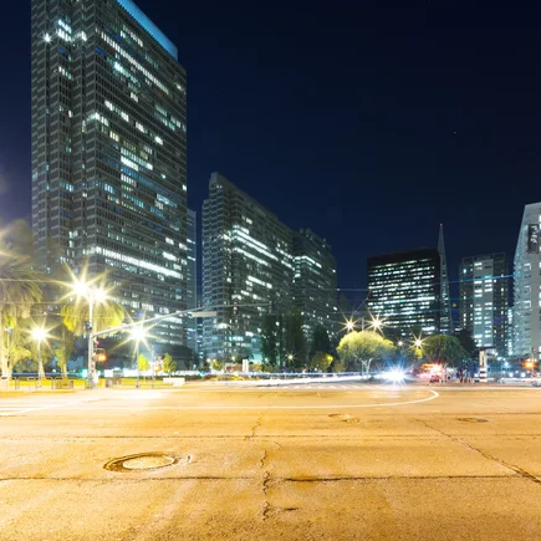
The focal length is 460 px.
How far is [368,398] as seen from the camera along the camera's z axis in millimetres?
23385

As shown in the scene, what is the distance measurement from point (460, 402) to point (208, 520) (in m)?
17.7

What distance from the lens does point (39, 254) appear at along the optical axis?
48200 millimetres

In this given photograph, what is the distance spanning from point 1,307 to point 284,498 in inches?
1439

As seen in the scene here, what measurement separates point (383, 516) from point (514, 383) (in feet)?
152

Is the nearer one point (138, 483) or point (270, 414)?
point (138, 483)

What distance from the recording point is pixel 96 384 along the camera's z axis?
41.0 m

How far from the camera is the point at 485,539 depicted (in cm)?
523

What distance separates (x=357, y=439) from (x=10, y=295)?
33628 millimetres

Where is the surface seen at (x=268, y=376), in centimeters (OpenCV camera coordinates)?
(-30, 1794, 7879)

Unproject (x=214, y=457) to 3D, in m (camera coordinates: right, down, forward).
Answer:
(-1.13, 3.81, 9.59)

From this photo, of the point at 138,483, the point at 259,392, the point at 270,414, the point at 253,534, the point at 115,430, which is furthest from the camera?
the point at 259,392

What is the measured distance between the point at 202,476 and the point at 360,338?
209 ft

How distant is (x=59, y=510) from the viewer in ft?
21.6

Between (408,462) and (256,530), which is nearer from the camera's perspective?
(256,530)

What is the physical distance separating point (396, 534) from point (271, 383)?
4444 centimetres

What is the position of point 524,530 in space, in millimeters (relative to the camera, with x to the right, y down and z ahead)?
(3037, 3110, 5449)

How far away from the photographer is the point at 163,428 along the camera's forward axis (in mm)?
13663

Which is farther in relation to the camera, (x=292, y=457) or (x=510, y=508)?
(x=292, y=457)

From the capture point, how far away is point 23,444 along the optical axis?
11356 millimetres

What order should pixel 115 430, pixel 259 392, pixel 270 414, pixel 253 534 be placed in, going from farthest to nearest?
pixel 259 392
pixel 270 414
pixel 115 430
pixel 253 534

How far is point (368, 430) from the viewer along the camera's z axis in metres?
12.6

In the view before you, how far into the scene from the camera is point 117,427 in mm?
14015
